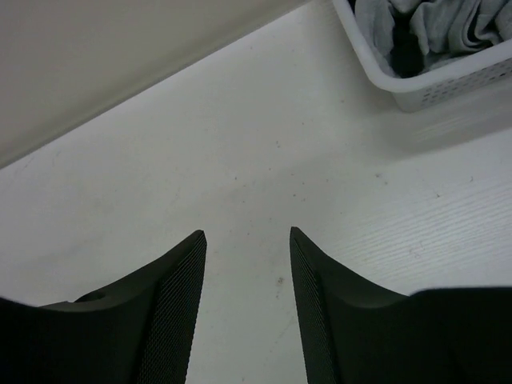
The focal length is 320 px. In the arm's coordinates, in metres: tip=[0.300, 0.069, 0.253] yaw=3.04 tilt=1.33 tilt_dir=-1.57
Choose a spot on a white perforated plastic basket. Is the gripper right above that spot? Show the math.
White perforated plastic basket: pixel (490, 66)
Spot straight below the gripper: (340, 294)
Gap right in the picture ≈ 0.168 m
Gap up in the picture ≈ 0.165 m
Picture right, in the arm's axes = (cos(yaw), sin(yaw)) = (cos(3.04), sin(3.04)) = (-0.995, 0.101)
Picture up, in the arm's axes = (-sin(yaw), cos(yaw)) = (-0.101, -0.995)
Move = gap right × picture right + gap up × picture up = 0.168 × (-0.995, 0.101) + 0.165 × (-0.101, -0.995) = (-0.184, -0.147) m
Target = tip + move = (0.300, 0.069) + (-0.184, -0.147) = (0.116, -0.078) m
Distance to move = √((-0.184)² + (-0.147)²) = 0.236 m
Lined up (within 0.02 m)? 0.236 ≥ 0.02, so no
